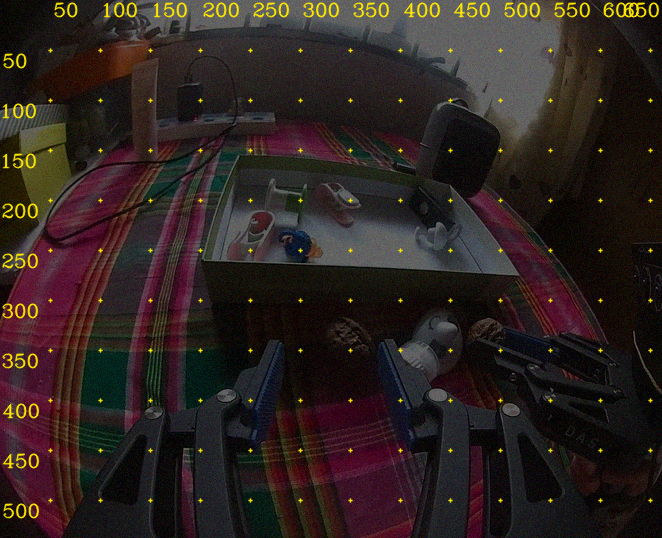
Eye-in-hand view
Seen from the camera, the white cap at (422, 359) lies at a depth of 12.1cm.
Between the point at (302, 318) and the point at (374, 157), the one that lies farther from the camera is the point at (374, 157).
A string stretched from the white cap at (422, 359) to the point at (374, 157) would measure 35.1cm.
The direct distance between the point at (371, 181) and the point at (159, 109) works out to 54.1cm.
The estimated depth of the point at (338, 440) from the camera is 11.0cm.
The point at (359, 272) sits 14.2cm from the camera.
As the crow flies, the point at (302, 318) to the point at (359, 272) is 4.5cm.
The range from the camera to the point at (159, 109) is 38.6cm.
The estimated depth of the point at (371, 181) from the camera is 25.6cm.
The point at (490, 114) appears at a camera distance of 51.8cm.
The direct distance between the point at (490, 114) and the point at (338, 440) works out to 84.0cm.
